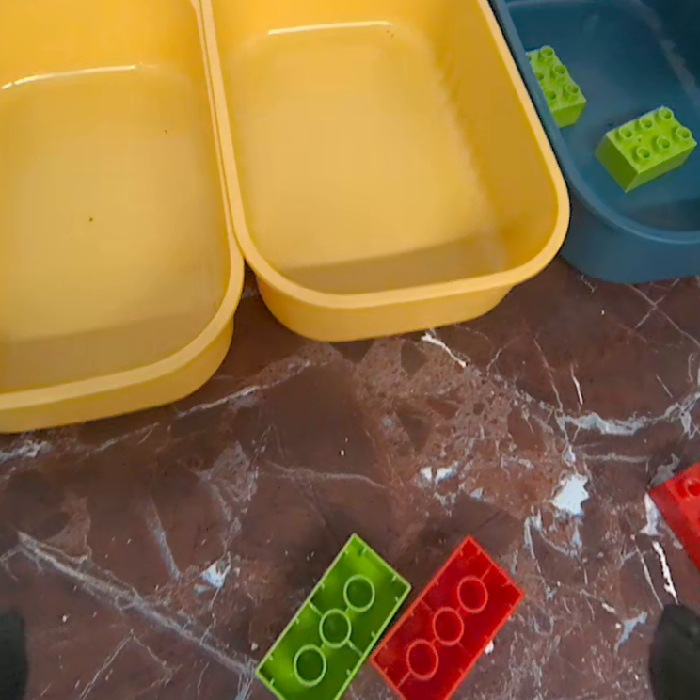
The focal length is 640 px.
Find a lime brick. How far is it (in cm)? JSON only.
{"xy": [318, 654], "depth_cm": 26.0}
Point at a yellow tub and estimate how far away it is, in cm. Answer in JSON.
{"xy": [387, 164], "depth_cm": 38.9}
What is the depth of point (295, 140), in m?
0.392
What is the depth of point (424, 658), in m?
0.261
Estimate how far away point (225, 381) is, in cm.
32.8
